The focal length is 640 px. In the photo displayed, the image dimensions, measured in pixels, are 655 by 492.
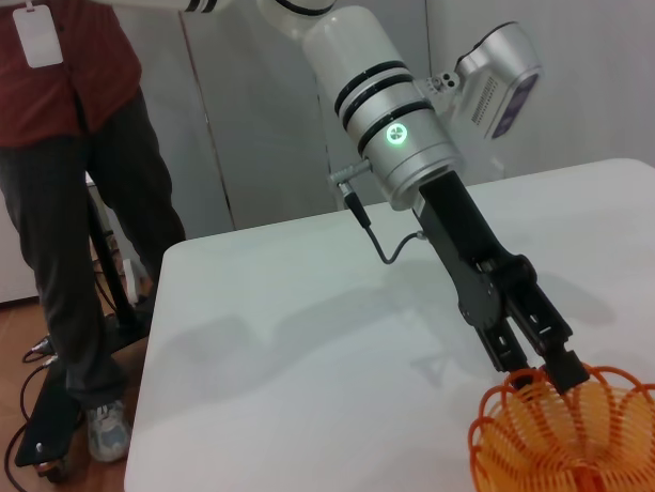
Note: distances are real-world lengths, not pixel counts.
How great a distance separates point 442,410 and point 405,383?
0.042 meters

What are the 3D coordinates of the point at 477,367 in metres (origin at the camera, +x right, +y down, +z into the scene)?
(0.120, 0.097, 0.519)

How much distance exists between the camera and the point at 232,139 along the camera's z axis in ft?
7.065

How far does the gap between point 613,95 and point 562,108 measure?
18.7cm

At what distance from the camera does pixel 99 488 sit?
1.624 meters

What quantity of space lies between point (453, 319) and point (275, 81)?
5.279 feet

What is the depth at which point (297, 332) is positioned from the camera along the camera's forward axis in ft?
1.940

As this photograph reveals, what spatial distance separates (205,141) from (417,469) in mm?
1844

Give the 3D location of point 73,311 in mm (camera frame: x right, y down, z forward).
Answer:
(-590, 153, 1517)

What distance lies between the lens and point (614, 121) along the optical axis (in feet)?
3.754

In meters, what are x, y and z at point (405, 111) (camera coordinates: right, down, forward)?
(0.054, -0.092, 0.446)

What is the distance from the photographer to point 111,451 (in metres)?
1.686

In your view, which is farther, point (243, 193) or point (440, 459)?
point (243, 193)

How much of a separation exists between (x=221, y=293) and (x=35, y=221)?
35.13 inches

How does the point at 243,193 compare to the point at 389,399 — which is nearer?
the point at 389,399

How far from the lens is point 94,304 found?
1.555 metres

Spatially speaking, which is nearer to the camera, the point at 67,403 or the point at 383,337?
the point at 383,337

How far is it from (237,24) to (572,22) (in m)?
1.076

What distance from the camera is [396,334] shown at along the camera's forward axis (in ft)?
1.871

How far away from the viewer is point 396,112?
446 mm

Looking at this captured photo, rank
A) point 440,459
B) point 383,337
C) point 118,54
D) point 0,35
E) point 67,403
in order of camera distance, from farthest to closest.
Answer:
point 67,403 > point 118,54 > point 0,35 > point 383,337 > point 440,459

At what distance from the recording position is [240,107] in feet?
6.881

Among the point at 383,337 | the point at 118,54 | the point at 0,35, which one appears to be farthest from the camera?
the point at 118,54
